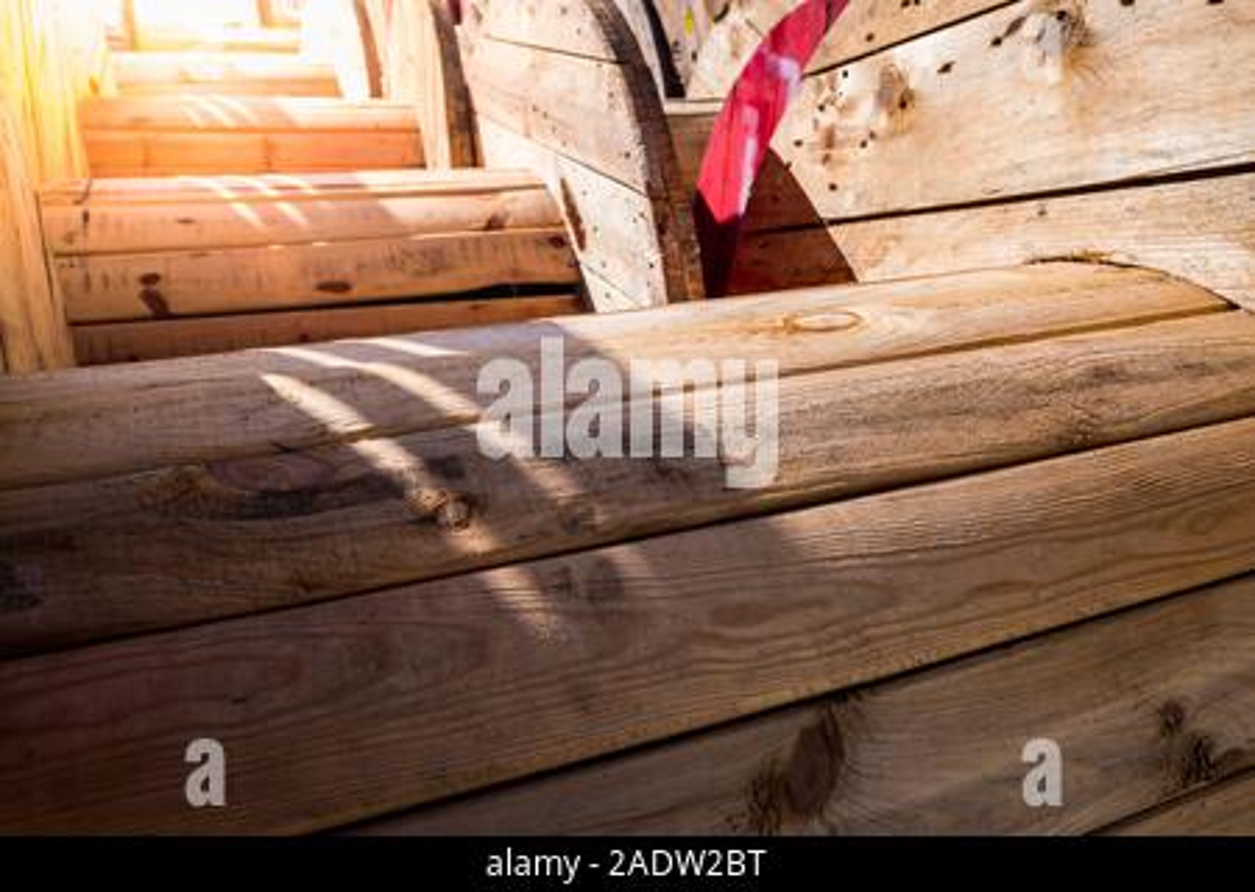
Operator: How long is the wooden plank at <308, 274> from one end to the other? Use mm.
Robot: My estimate is 870 millimeters.
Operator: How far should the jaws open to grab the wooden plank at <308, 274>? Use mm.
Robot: Probably around 96 millimeters.
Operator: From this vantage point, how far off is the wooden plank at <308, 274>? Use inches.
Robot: The wooden plank at <308, 274> sits about 77.3 inches away.
